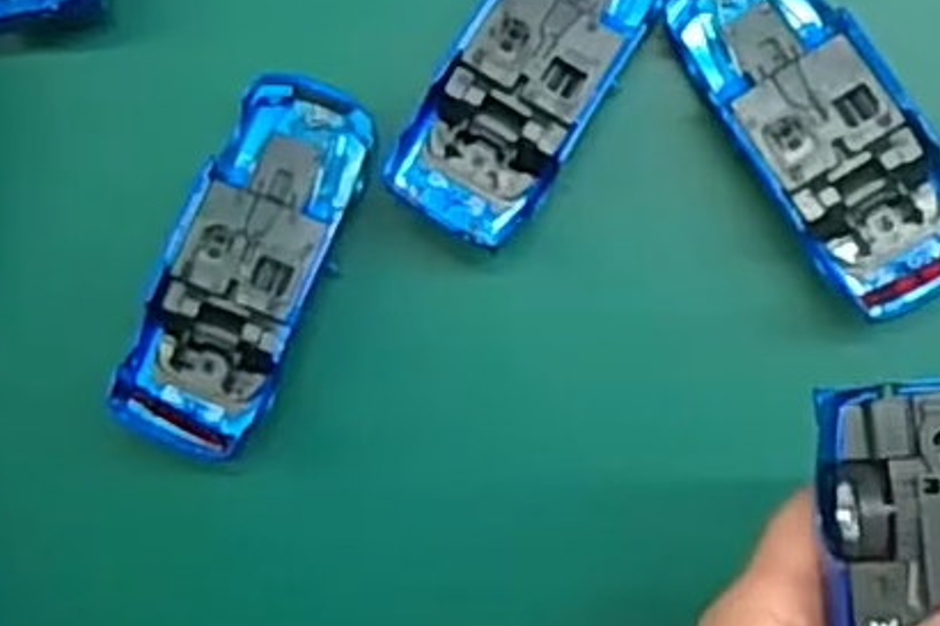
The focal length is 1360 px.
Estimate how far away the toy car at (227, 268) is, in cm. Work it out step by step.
Opposite edges: (319, 83), (168, 446)
Actual size: about 13.8 cm
Apparent size = sqrt((319 - 168)^2 + (446 - 83)^2) = 393 px
Depth = focal length * actual size / apparent size = 1360 * 13.8 / 393 = 47.8 cm
